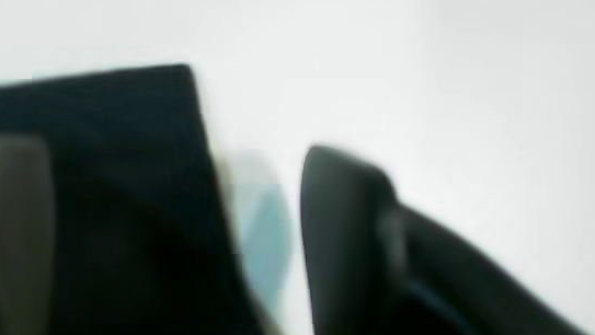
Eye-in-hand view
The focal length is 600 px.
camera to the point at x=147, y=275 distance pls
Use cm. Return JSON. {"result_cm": 10.8}
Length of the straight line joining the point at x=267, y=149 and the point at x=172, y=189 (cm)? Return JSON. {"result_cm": 2.2}
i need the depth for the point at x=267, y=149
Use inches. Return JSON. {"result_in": 4.9}
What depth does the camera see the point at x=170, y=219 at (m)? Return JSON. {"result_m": 0.114}
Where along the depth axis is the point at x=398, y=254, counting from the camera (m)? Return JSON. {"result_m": 0.083}
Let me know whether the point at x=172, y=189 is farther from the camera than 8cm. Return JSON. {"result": true}
